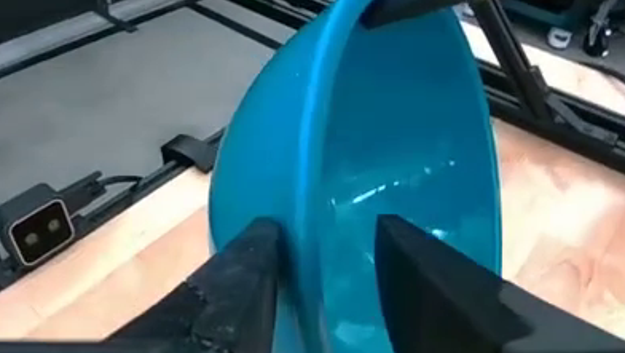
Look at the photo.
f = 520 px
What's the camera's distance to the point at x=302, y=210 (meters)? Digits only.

0.101

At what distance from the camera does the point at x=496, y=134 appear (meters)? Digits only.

0.564

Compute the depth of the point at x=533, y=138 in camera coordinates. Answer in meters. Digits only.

0.564

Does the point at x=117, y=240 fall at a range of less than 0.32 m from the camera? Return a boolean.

False

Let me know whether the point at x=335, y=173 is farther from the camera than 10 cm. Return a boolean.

True

